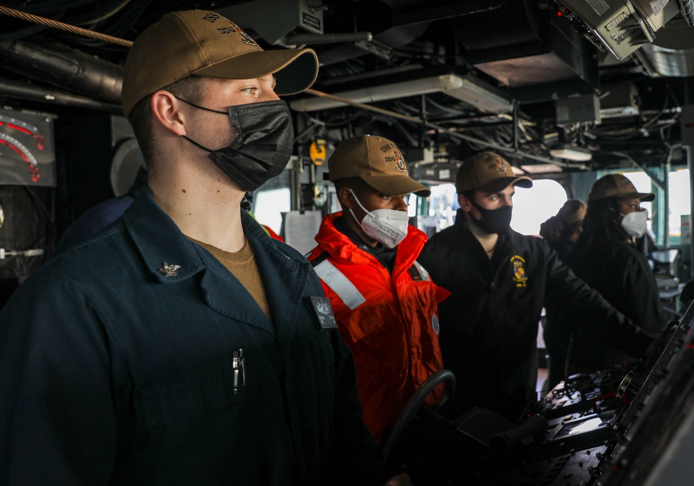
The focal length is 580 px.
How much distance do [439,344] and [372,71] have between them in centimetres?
235

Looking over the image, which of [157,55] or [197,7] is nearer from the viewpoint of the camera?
[157,55]

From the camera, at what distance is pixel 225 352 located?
3.38ft

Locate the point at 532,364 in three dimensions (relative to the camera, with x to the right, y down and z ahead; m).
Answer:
(0.86, 0.56, 2.66)

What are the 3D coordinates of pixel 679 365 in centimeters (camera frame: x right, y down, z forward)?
(27, 10, 47)

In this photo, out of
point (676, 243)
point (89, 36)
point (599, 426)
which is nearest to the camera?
point (599, 426)

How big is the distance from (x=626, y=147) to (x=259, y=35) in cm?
898

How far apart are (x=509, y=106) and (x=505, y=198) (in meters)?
2.42

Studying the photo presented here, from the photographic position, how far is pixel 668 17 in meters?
1.99

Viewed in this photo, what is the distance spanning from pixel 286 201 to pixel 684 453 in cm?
545

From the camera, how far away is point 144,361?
3.05 feet

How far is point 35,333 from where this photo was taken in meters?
0.83

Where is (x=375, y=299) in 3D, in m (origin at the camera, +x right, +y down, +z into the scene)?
(0.10, 0.19, 1.98)

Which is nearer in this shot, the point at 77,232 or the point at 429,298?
the point at 77,232

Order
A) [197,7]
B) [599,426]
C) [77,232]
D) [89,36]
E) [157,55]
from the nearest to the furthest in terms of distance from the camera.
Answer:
[157,55]
[599,426]
[77,232]
[89,36]
[197,7]

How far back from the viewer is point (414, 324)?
6.67ft

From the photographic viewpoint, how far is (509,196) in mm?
2729

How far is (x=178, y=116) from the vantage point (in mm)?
1131

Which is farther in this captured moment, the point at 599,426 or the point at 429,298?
the point at 429,298

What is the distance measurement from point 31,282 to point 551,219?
16.1 feet

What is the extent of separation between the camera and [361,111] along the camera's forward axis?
573cm

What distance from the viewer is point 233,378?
1.03 metres

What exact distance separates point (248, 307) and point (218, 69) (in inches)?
18.3
